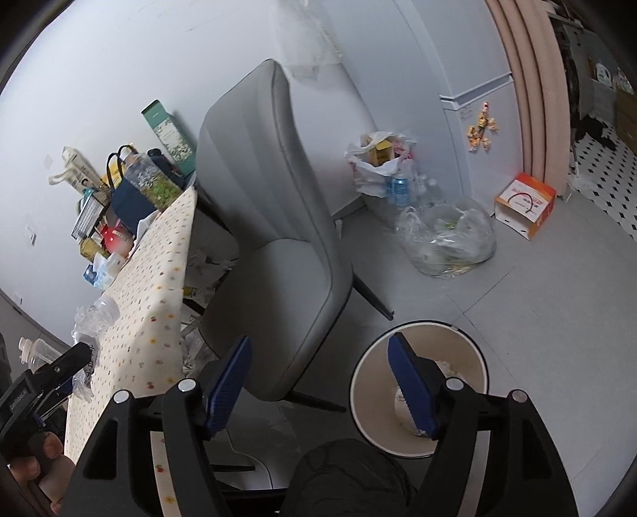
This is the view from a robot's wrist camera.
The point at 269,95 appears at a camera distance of 325 millimetres.
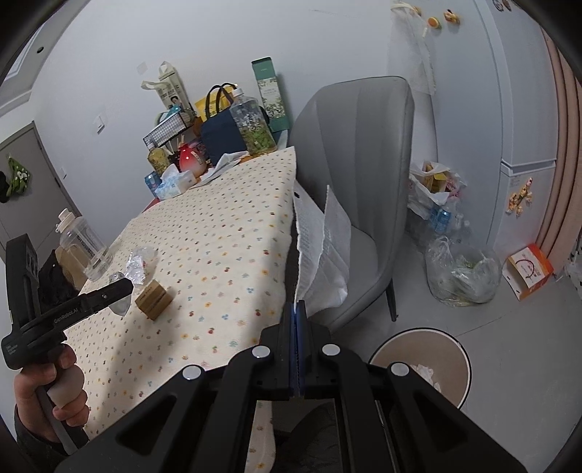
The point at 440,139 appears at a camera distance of 834 millimetres.
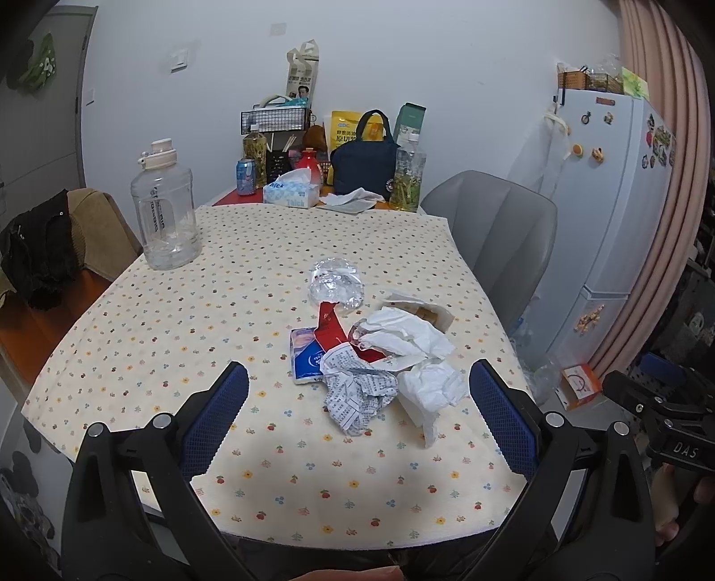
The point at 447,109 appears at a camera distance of 950 millimetres.
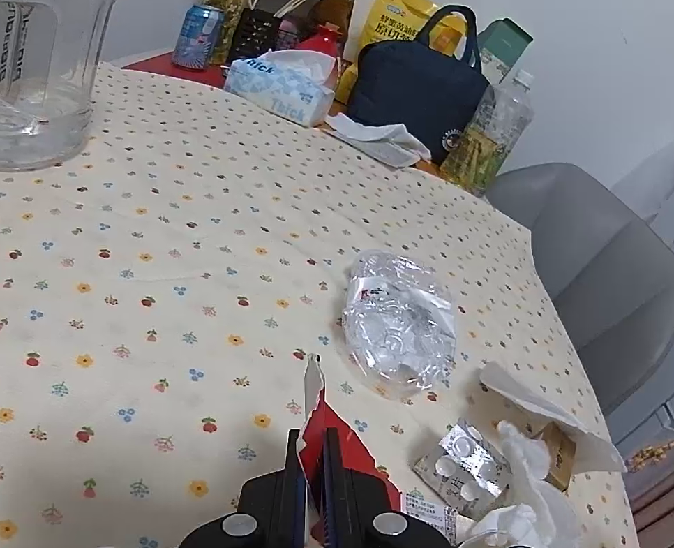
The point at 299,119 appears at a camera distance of 553 millimetres.
